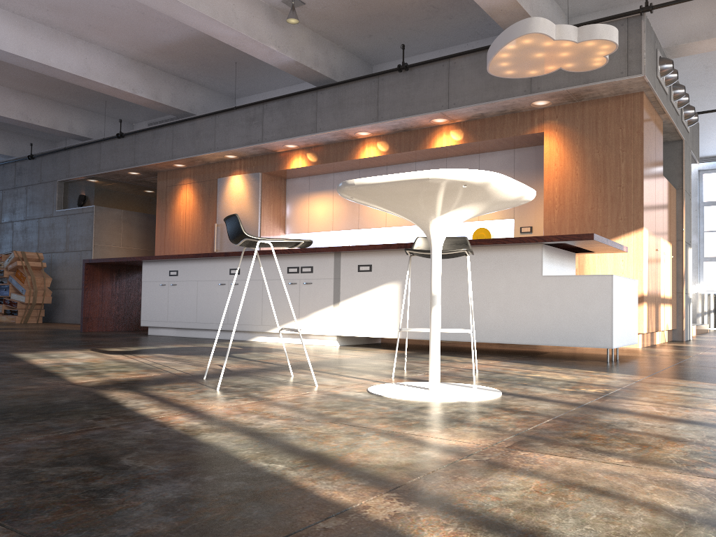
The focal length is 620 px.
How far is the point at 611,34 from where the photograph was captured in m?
5.19

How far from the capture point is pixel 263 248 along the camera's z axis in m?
9.59

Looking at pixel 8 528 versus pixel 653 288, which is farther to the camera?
pixel 653 288

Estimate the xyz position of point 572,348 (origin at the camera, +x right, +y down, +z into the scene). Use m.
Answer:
(1.91, 0.67, 6.28)

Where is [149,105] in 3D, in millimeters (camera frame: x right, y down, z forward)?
(-3656, -2745, 9652)

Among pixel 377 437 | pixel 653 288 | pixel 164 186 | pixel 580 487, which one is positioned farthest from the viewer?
pixel 164 186

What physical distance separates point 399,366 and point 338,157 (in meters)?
5.31

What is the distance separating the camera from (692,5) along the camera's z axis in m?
6.84

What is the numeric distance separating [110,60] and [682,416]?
898 cm

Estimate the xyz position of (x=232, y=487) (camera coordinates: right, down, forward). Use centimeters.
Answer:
(-32, 44, 133)

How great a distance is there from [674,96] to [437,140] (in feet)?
9.47

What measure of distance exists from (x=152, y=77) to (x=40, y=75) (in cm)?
197

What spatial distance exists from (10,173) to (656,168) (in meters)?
12.4

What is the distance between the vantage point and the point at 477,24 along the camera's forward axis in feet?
25.6

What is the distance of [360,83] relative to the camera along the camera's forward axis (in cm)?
800

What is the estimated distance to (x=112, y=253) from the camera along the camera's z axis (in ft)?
37.6

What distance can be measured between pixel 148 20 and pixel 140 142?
3.05m

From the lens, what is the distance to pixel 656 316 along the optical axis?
7051mm

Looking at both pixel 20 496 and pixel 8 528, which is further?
pixel 20 496

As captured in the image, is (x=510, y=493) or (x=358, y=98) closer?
(x=510, y=493)

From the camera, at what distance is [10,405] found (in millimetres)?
2308

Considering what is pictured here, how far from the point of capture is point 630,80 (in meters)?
6.26

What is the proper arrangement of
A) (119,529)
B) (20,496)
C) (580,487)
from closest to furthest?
(119,529), (20,496), (580,487)
